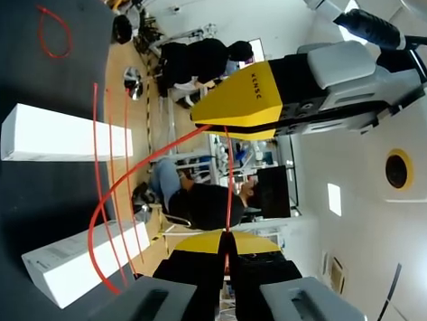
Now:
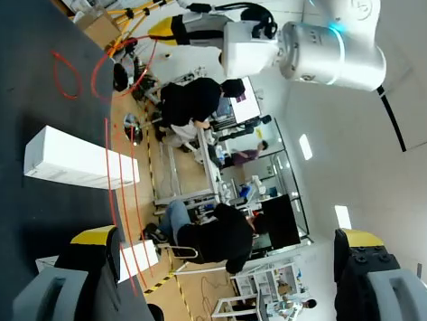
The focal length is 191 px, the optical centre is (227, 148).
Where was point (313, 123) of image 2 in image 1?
hidden
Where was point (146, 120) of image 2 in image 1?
[148, 74]
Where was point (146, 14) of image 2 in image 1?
out of view
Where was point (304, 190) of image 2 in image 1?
[300, 161]
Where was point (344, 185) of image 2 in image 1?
[340, 165]
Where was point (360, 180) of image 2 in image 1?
[358, 164]
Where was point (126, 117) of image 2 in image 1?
[127, 70]
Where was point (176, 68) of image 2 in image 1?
[185, 22]
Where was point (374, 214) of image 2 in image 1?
[365, 202]
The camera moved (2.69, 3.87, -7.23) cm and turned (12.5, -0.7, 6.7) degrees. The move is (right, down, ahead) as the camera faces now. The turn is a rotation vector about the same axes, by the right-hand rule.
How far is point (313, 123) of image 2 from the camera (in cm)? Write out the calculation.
In image 1: hidden, so can't triangulate
Estimated depth ≈ 364.9 cm
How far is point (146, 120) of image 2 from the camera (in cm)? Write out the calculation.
In image 1: (148, 74)
Lens distortion: too large to triangulate
Estimated depth ≈ 239.3 cm
